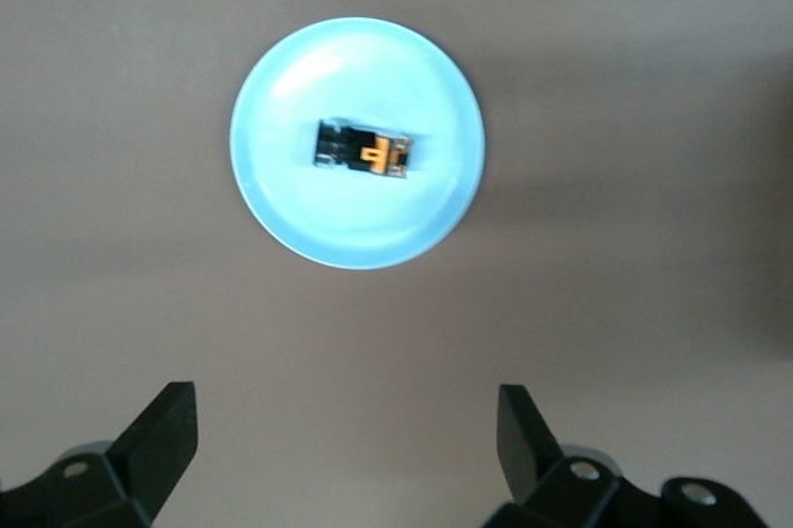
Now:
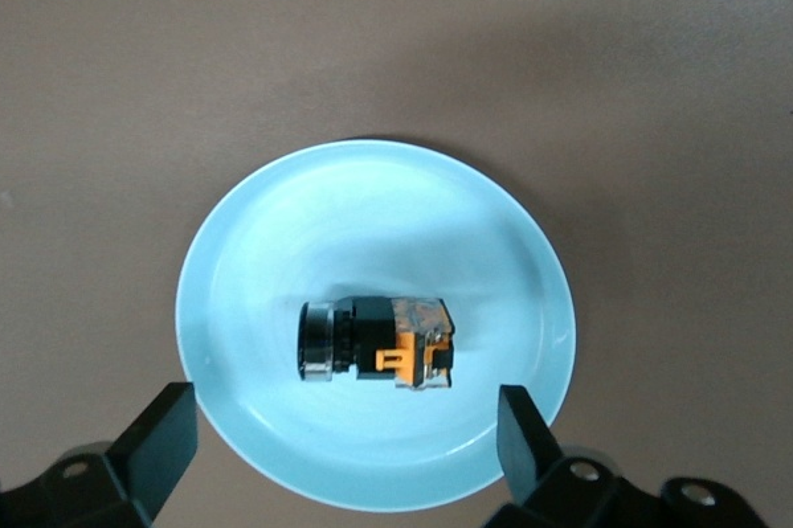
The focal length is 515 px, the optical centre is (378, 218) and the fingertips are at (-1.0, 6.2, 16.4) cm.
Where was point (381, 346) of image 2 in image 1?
[365, 145]
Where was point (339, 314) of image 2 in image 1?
[341, 127]
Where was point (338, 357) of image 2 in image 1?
[338, 151]
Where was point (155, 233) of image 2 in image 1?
[221, 68]
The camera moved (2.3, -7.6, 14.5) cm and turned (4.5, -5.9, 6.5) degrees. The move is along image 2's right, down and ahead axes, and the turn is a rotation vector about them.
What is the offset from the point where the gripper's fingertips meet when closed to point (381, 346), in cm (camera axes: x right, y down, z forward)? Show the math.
Match in image 1: (365, 145)
Lens distortion: small
Without the rotation = (365, 145) rotated by (-4.5, 5.9, -6.5) degrees = (412, 185)
Disparity in y = 185 - 346 = -161 px
Pixels from centre = 185 - 218 = -33 px
Depth = (focal length * move down - pixels from centre * move ahead) / disparity = (515 * (-7.6) - (-33) * 14.5) / (-161) = (-3914 - (-478.5)) / (-161) = -3435.5 / (-161) = 21.3 cm
Right of the camera = (x - centre x) * depth / focal length = (381 - 378) * 21.3 / 515 = 0.1 cm
Down from the camera = (y - centre y) * depth / focal length = (346 - 218) * 21.3 / 515 = 5.3 cm
Offset = (right, down, depth) - fingertips = (0.1, 5.3, 21.3) - (-1.0, 6.2, 16.4) = (1.1, -0.9, 4.9) cm
Between the fingers? no
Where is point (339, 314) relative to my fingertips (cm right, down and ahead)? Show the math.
Match in image 1: (341, 127)
Lens distortion: small
Without the rotation = (341, 127) rotated by (-4.5, 5.9, -6.5) degrees = (386, 170)
Disparity in y = 170 - 314 = -144 px
Pixels from centre = 170 - 218 = -48 px
Depth = (focal length * move down - pixels from centre * move ahead) / disparity = (515 * (-7.6) - (-48) * 14.5) / (-144) = (-3914 - (-696)) / (-144) = -3218 / (-144) = 22.3 cm
Right of the camera = (x - centre x) * depth / focal length = (339 - 378) * 22.3 / 515 = -1.7 cm
Down from the camera = (y - centre y) * depth / focal length = (314 - 218) * 22.3 / 515 = 4.2 cm
Offset = (right, down, depth) - fingertips = (-1.7, 4.2, 22.3) - (-1.0, 6.2, 16.4) = (-0.7, -2.0, 5.9) cm
Between the fingers? no
